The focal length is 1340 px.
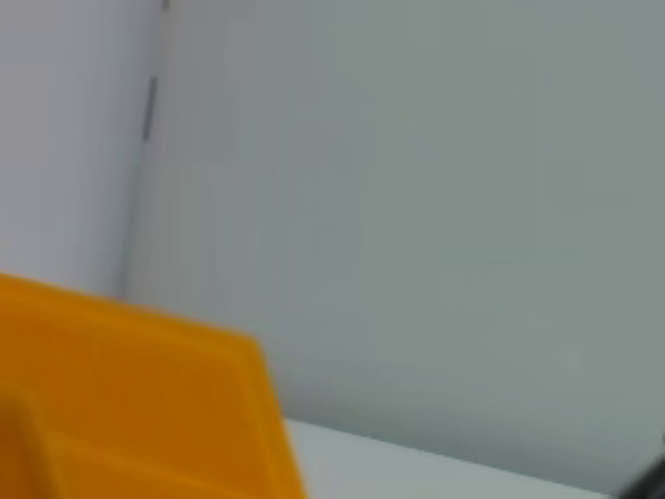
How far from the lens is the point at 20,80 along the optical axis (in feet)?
2.432

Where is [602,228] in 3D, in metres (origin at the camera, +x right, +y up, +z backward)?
(0.169, 0.013, -0.837)

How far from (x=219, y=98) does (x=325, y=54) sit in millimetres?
79

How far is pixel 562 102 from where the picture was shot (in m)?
0.839

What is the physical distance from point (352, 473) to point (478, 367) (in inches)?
5.17

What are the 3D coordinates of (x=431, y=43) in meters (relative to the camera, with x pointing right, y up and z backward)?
(0.064, 0.132, -0.860)

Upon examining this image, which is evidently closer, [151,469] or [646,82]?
[151,469]

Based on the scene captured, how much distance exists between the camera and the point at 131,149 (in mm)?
907

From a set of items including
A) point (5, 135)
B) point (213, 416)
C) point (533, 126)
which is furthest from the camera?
point (533, 126)

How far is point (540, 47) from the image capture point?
33.09 inches

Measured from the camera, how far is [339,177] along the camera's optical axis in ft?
2.901

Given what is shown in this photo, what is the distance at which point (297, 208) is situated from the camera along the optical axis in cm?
89.4

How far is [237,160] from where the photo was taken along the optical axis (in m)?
0.904

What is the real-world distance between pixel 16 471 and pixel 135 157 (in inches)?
20.45

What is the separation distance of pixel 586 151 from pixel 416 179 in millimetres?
111

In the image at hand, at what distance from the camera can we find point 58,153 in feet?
2.627

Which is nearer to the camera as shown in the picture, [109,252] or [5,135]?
[5,135]
